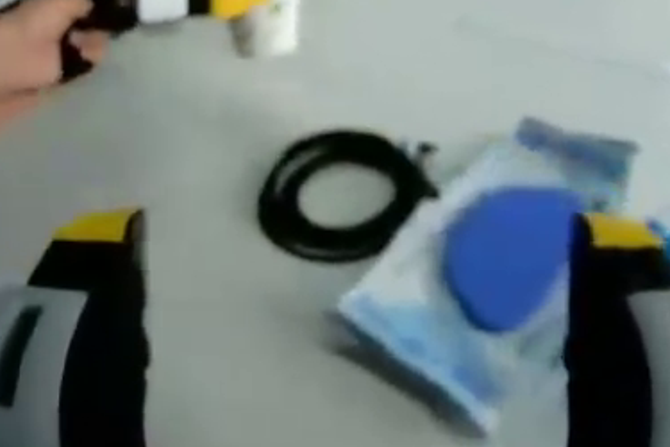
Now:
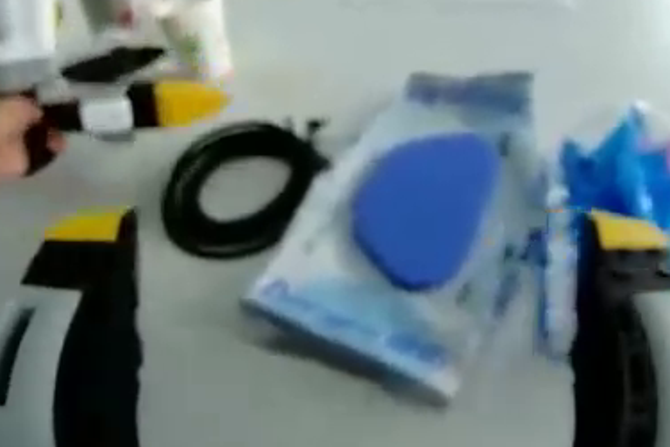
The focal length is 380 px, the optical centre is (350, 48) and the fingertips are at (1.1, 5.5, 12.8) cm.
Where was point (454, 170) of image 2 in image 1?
[546, 225]
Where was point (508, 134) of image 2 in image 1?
[601, 202]
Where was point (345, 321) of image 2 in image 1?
[418, 346]
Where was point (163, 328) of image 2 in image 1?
[244, 319]
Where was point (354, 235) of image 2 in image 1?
[443, 267]
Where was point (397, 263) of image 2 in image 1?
[476, 303]
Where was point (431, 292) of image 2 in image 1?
[499, 336]
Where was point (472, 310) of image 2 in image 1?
[529, 359]
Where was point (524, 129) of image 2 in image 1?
[617, 200]
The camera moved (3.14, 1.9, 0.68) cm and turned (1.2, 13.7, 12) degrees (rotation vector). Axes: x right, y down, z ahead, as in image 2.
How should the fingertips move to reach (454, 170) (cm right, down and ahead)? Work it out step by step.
Same point in image 1: (546, 225)
Lens distortion: too large to triangulate
Estimated depth ≈ 21.1 cm
Right of the camera ≈ 6.2 cm
Down from the camera ≈ 7.3 cm
From the fingertips = (right, down, depth) − fingertips = (6.2, 7.3, 21.1) − (1.1, 5.5, 12.8) = (5.1, 1.8, 8.3) cm
Is that point where the fingertips would close? no
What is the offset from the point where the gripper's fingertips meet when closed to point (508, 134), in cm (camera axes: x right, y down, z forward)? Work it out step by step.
Same point in image 1: (601, 202)
Lens distortion: too large to triangulate
Estimated depth ≈ 22.7 cm
Right of the camera ≈ 10.2 cm
Down from the camera ≈ 5.6 cm
From the fingertips = (right, down, depth) − fingertips = (10.2, 5.6, 22.7) − (1.1, 5.5, 12.8) = (9.1, 0.1, 9.9) cm
Is that point where the fingertips would close? no
